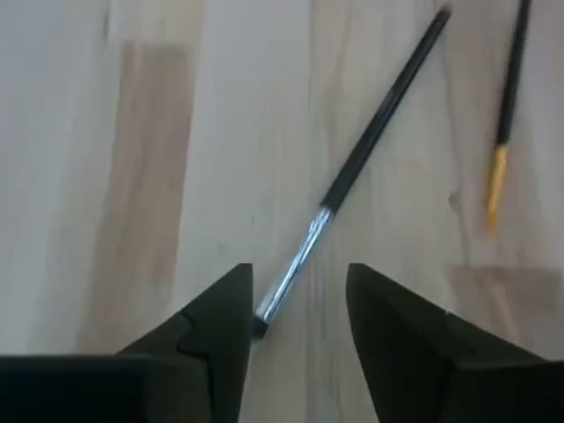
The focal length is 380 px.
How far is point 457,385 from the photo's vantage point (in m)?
0.057

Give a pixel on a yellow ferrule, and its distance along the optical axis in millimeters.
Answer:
(498,174), 142 millimeters

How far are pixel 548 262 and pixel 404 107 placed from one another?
0.075 m

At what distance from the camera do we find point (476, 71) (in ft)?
0.512

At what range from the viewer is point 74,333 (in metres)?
0.118

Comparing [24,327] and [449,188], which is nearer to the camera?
[24,327]

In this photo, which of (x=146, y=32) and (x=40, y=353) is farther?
(x=146, y=32)

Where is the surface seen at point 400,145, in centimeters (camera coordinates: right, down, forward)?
(4.4, -2.5, 14.4)

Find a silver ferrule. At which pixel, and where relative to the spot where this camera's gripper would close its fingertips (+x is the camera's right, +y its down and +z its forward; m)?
(300, 256), offset (-0.001, -0.005, 0.020)

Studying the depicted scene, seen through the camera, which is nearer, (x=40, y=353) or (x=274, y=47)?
(x=40, y=353)

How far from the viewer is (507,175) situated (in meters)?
0.143

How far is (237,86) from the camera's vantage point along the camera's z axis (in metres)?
0.148

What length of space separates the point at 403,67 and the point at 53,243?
14.7 centimetres

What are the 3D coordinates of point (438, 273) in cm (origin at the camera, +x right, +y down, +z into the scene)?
(5.3, 2.1, 13.0)

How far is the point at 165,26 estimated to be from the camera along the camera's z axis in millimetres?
155

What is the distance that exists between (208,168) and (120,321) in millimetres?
59

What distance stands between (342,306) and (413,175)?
55mm

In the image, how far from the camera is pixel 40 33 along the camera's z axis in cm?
15.1

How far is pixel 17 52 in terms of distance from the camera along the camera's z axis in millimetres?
148
